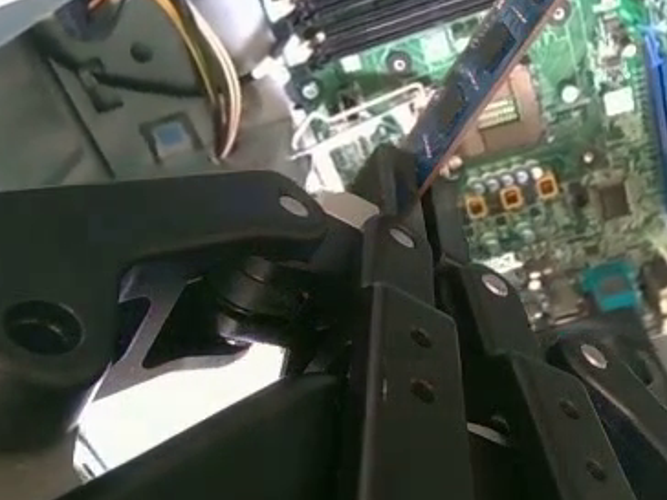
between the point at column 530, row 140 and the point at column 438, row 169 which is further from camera point at column 530, row 140
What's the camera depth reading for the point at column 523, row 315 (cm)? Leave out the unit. 11.6
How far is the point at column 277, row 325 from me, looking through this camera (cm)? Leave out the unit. 11.0
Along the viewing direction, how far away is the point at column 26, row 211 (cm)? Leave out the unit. 8.3
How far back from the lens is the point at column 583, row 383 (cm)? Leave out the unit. 10.7
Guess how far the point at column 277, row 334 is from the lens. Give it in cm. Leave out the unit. 11.1
